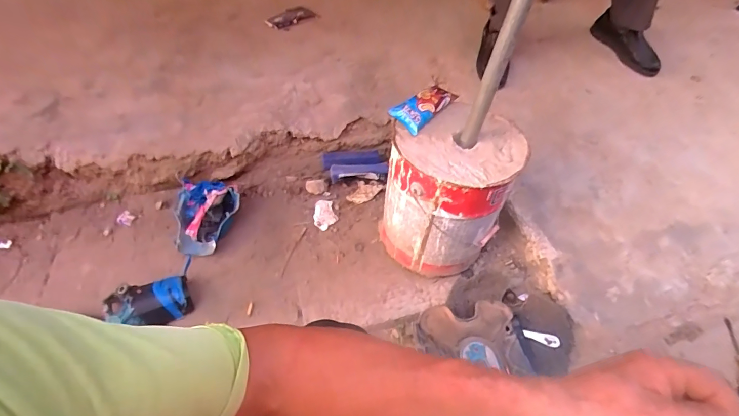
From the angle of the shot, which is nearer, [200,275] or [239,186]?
[200,275]

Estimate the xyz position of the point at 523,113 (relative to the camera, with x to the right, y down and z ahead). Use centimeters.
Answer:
(49.6, -30.4, 126.4)

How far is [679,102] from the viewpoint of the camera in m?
1.339

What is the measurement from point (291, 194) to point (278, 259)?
241 mm

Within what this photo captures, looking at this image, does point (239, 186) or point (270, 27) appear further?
point (270, 27)

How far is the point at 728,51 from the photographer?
152.5 cm

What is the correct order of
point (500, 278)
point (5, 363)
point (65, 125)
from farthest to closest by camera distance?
point (65, 125) > point (500, 278) > point (5, 363)

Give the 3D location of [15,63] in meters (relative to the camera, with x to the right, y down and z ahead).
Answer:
(-0.981, -0.401, 1.090)

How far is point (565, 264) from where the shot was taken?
1.000 metres

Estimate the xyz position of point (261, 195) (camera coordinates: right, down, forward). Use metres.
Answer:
(-0.332, -0.038, 1.213)

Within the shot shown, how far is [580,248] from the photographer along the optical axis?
101.6 cm

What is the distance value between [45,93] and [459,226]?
3.795ft

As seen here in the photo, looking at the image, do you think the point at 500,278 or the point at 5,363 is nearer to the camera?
the point at 5,363

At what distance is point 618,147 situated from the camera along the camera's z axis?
120.4 centimetres

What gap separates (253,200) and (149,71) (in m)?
0.468

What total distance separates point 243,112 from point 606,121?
3.744 feet

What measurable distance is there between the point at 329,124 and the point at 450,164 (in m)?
0.653

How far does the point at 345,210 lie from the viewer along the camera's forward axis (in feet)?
3.837

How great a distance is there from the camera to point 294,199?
121.3 cm

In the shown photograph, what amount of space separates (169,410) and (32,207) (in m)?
1.198

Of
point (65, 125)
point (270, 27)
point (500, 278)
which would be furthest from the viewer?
point (270, 27)

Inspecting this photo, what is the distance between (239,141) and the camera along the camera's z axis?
1.142 m

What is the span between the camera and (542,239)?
3.405ft
